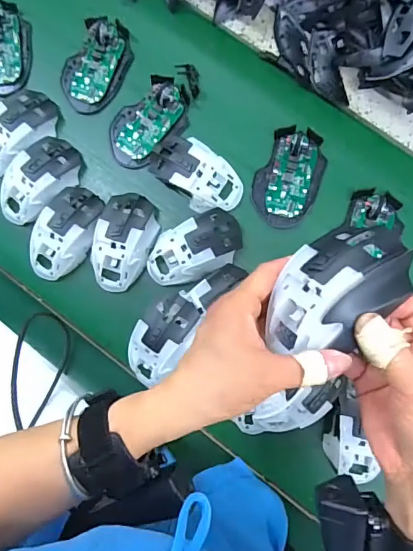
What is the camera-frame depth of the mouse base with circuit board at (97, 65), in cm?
54.2
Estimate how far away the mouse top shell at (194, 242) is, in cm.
51.0
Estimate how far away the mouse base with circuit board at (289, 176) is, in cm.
51.5
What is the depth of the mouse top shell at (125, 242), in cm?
51.9
